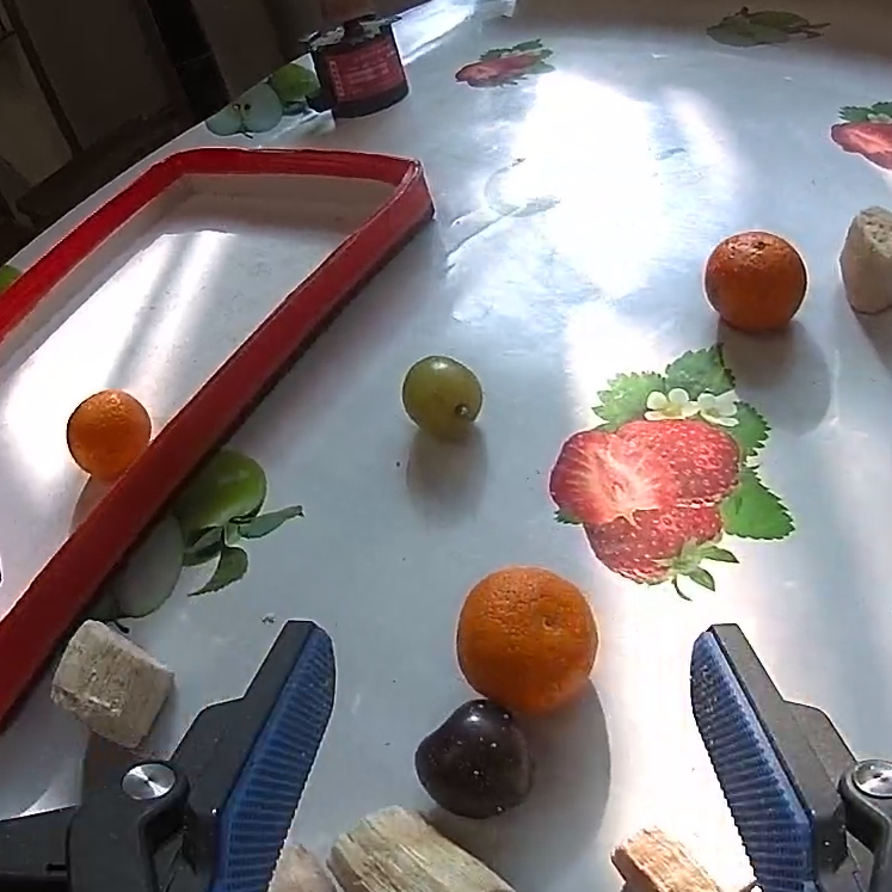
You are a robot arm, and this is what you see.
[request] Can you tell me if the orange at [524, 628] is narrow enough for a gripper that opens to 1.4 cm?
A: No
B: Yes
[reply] A
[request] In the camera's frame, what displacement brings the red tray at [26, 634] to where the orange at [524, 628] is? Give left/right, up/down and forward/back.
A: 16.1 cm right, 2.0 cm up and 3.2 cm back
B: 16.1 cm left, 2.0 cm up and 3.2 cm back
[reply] A
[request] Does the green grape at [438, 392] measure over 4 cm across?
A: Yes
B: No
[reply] B
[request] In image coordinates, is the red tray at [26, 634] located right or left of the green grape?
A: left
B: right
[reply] A
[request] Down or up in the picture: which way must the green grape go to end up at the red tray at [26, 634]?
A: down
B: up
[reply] A
